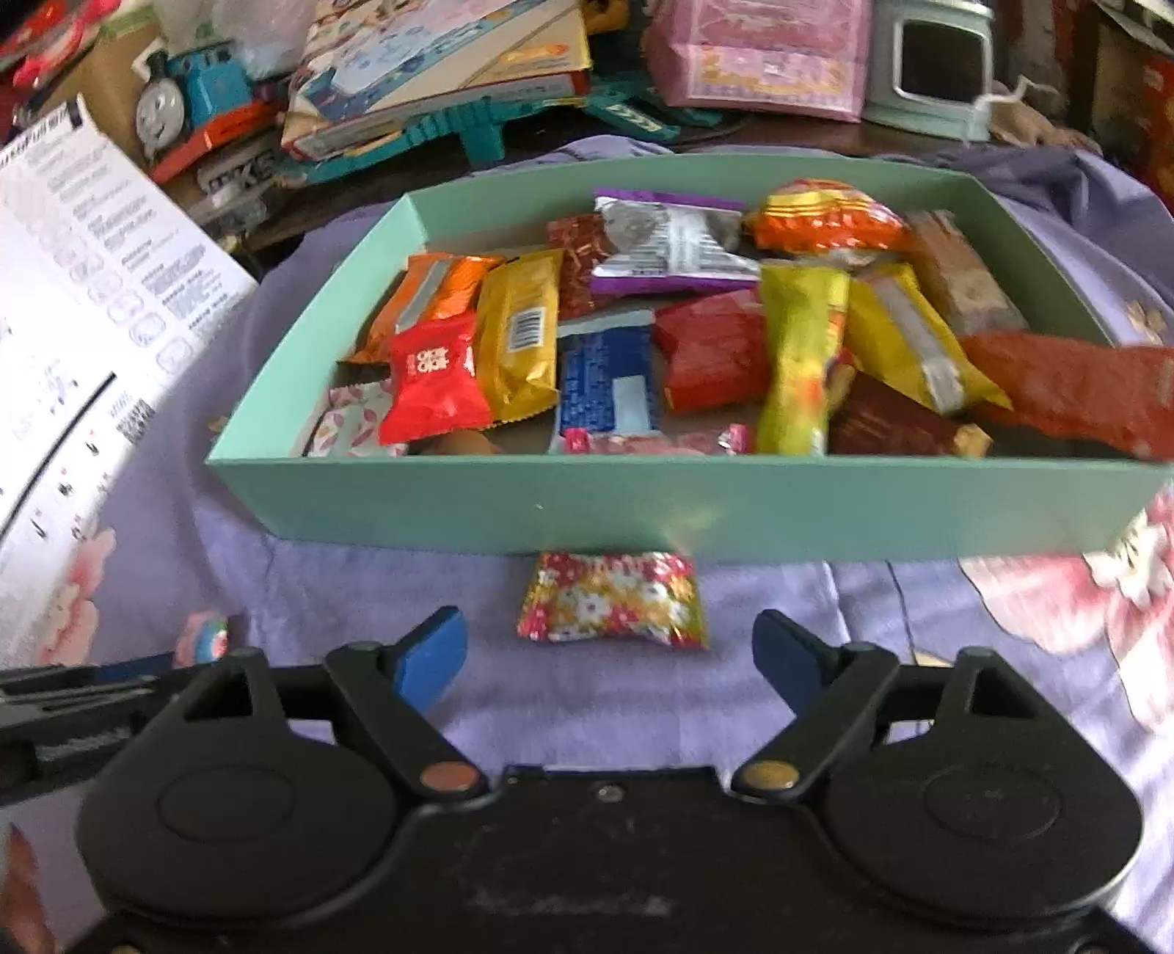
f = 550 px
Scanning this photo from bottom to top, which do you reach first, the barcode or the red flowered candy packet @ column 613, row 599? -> the red flowered candy packet
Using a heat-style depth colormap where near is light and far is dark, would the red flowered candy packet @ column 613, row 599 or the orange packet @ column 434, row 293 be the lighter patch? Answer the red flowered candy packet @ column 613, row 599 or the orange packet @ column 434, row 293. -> the red flowered candy packet
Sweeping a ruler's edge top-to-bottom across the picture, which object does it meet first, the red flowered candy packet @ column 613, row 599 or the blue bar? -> the blue bar
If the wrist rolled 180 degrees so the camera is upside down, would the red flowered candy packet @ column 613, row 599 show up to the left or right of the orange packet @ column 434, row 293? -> left
